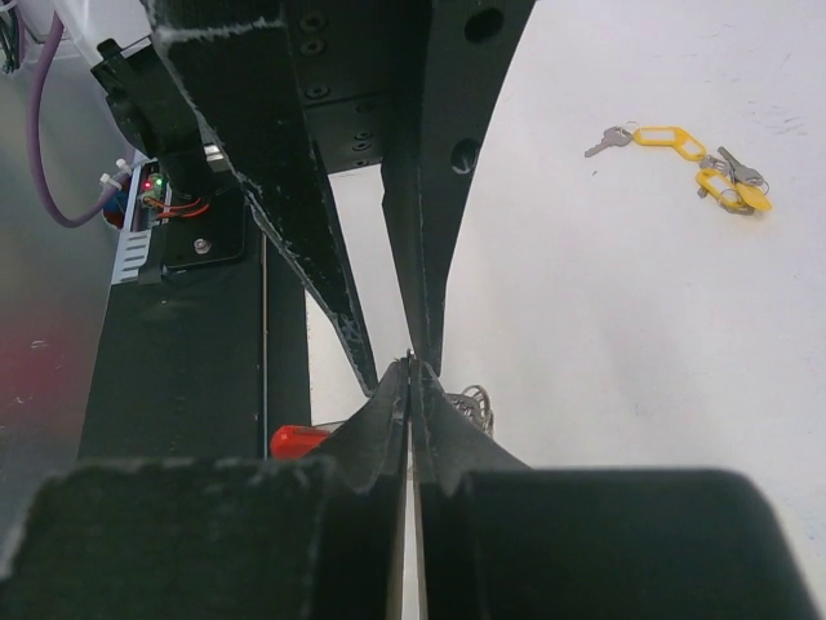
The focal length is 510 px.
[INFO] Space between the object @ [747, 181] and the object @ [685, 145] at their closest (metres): 0.009
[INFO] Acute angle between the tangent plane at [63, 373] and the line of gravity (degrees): 90
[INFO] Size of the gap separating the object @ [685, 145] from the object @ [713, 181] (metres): 0.014
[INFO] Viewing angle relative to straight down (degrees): 31
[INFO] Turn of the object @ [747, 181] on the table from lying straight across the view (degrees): 89
